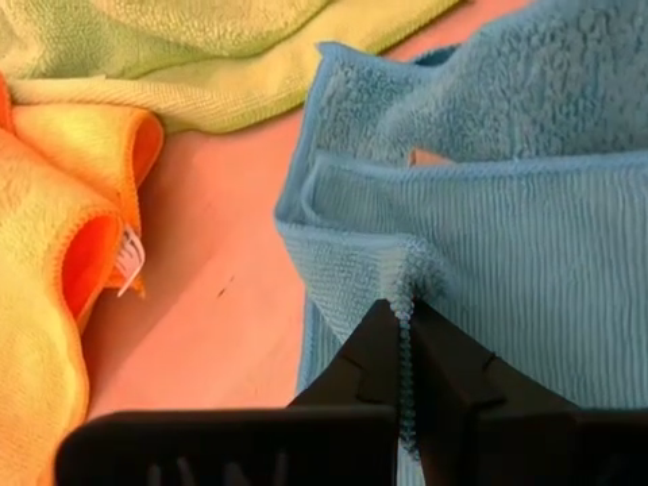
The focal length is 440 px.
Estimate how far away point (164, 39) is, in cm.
20.7
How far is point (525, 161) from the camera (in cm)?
13.2
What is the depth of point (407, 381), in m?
0.09
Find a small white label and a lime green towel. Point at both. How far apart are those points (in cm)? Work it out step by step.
Small white label: at (130, 254), depth ≈ 17.9 cm
Lime green towel: at (208, 61), depth ≈ 20.6 cm
Difference in the image plane ≈ 9.4 cm
Depth difference = 20.6 - 17.9 = 2.7 cm
Straight-line distance = √(difference in the image plane² + depth difference²) = √(9.4² + 2.7²) = 9.8 cm
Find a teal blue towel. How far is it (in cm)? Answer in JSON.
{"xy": [583, 242], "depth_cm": 12.2}
